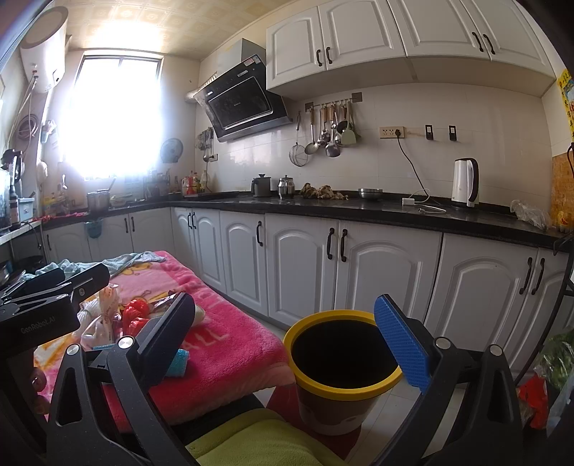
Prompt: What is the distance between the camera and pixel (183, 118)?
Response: About 223 cm.

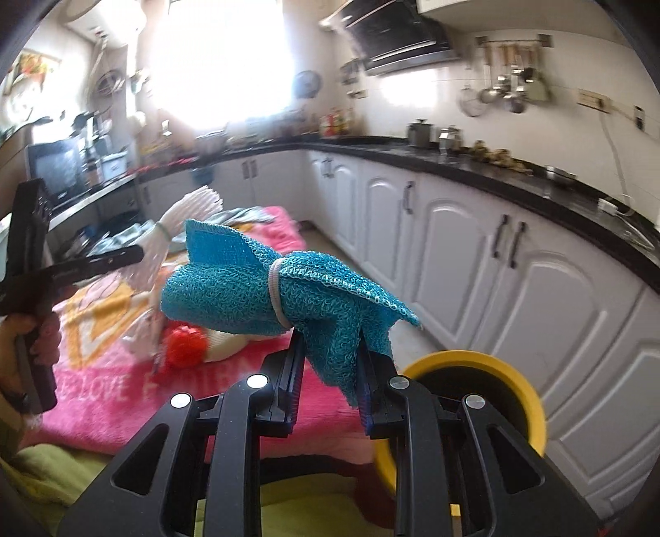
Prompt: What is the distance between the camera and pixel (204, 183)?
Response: About 153 cm.

